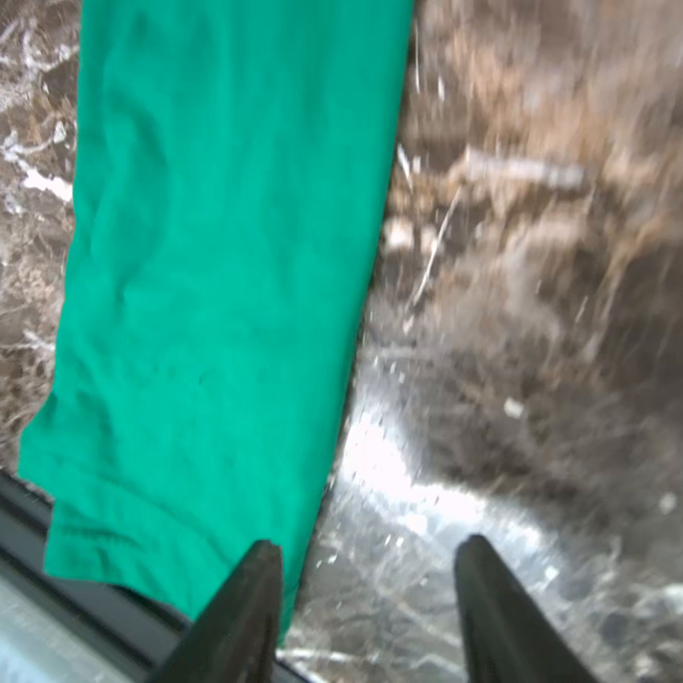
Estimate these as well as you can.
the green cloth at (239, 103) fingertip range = 179mm.
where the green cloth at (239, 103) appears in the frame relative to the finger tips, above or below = Above.
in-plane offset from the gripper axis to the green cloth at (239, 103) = 60mm to the left, then 100mm up.
